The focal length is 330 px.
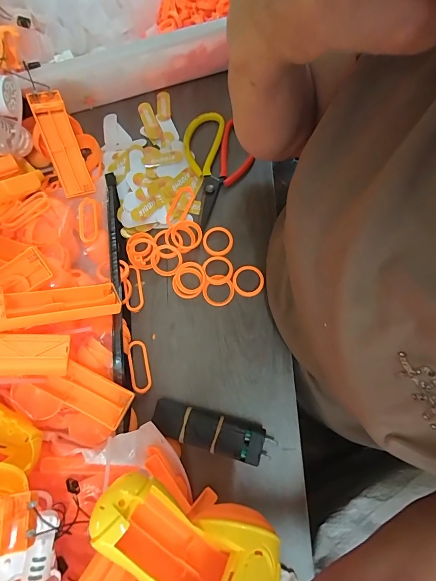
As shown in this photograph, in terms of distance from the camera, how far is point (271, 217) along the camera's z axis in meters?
0.40

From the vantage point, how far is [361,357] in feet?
0.70

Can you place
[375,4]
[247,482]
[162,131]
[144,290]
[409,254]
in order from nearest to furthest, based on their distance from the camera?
[375,4] → [409,254] → [247,482] → [144,290] → [162,131]

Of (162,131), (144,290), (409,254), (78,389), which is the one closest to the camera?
(409,254)

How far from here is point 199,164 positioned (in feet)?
1.36

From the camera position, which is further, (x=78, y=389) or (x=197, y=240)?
(x=197, y=240)

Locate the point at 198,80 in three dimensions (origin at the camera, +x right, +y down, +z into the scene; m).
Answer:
(-0.027, -0.283, 0.440)

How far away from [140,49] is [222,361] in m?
0.34

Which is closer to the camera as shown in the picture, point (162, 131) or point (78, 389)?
point (78, 389)

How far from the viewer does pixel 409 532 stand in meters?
0.25

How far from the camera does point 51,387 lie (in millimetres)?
286

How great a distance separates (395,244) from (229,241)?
8.39 inches

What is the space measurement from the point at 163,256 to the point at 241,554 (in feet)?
0.92

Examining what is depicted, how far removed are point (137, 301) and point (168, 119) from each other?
0.24m

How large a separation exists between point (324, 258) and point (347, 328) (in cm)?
5.0

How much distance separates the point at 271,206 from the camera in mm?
399

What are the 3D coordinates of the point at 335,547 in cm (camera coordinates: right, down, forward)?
(13.0, 28.5, 36.3)

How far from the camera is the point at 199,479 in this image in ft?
1.04

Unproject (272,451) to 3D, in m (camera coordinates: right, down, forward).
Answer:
(0.054, 0.161, 0.326)

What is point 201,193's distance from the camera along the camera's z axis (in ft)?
1.30

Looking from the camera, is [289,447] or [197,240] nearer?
[289,447]

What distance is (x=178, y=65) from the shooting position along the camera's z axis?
0.41 m

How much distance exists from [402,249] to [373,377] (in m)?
0.08
